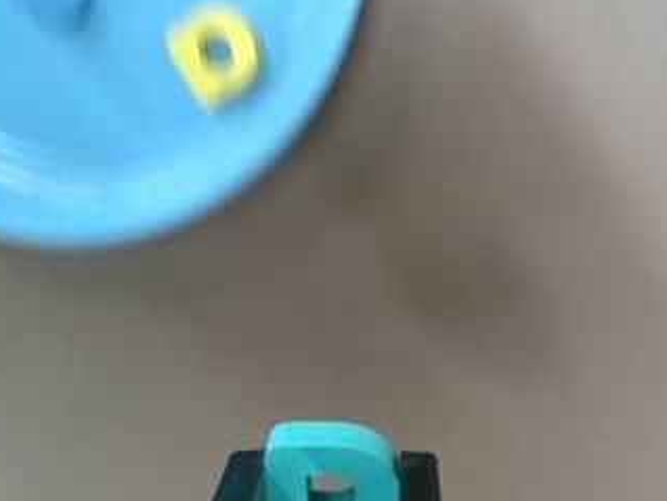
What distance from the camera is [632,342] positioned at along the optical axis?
248mm

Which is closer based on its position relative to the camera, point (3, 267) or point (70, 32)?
point (70, 32)

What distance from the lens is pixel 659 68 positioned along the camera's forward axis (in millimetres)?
222

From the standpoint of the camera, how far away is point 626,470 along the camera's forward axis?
0.859 feet

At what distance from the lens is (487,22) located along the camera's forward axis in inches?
8.99

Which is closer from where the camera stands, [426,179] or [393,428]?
[426,179]

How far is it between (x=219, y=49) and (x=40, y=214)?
2.95 inches

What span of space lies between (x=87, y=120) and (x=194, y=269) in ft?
0.191

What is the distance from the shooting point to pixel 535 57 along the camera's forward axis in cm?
22.9

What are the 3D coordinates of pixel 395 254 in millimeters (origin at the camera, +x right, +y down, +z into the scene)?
(20, 1, 256)

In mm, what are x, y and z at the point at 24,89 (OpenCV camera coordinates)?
(-97, -51, 258)

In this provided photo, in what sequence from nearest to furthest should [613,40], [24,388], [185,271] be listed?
[613,40], [185,271], [24,388]

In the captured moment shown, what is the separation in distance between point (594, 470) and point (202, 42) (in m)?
0.183

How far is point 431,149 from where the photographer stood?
24.3 cm

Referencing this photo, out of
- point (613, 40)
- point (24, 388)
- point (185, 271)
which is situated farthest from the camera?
point (24, 388)

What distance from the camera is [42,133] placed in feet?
0.849

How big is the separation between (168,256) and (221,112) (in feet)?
0.184

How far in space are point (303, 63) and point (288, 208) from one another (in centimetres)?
5.1

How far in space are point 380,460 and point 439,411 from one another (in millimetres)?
126

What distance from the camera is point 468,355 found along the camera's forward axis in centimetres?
26.1

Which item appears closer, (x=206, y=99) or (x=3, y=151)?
(x=206, y=99)

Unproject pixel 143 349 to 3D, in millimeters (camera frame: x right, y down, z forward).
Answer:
(-64, 33, 285)

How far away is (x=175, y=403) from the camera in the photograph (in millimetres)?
289
